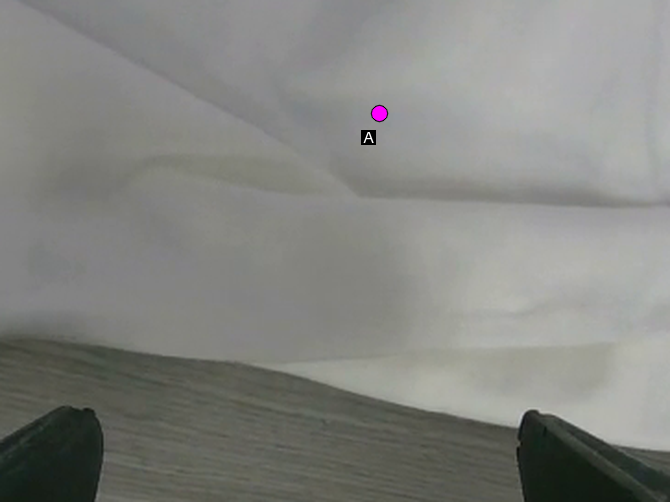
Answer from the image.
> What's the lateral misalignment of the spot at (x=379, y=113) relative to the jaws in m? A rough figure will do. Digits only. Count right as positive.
0.02
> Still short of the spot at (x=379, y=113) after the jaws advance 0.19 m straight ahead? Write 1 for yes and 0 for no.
0
